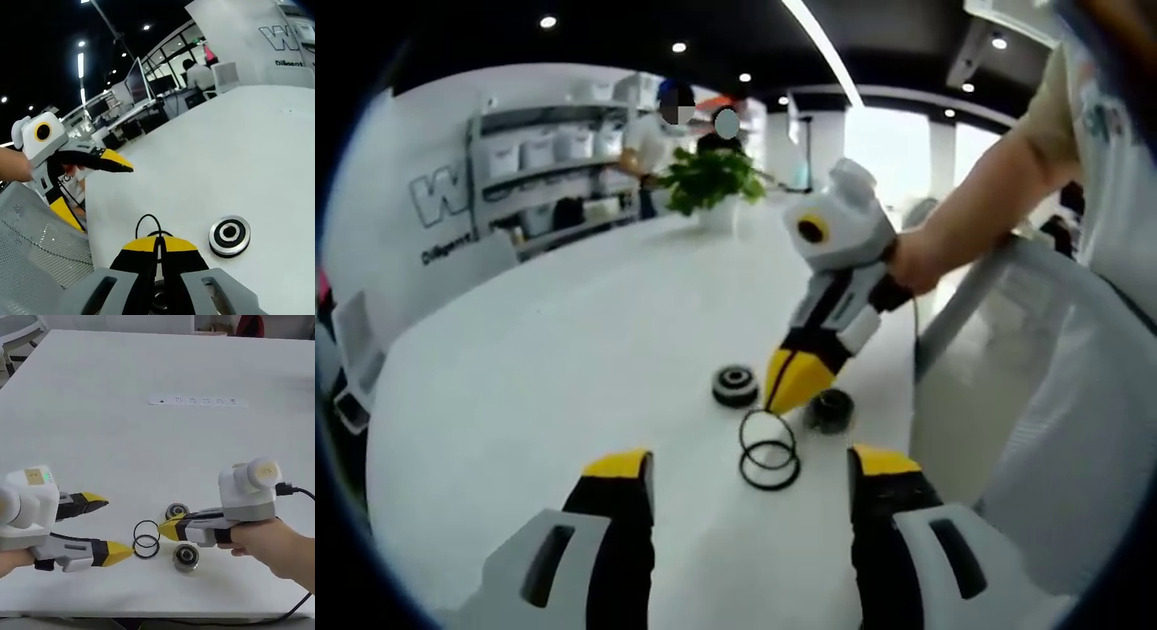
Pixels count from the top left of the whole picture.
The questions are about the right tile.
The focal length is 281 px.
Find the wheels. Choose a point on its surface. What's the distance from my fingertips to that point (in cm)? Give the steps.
Where the fingertips would meet: pixel (754, 455), depth: about 11.6 cm
Wheels: pixel (736, 384), depth: about 24.1 cm
Ahead = object depth - fingertip depth = 24.1 - 11.6 = 12.5 cm
Right of the fingertips: about -1.2 cm
Down from the fingertips: about -0.6 cm
Total distance = sqrt(ahead^2 + right^2 + down^2) = sqrt(12.5^2 + (-1.2)^2 + (-0.6)^2) = 12.6 cm
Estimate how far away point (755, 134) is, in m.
3.92
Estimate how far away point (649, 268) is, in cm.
59.6
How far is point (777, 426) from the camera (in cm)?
22.2
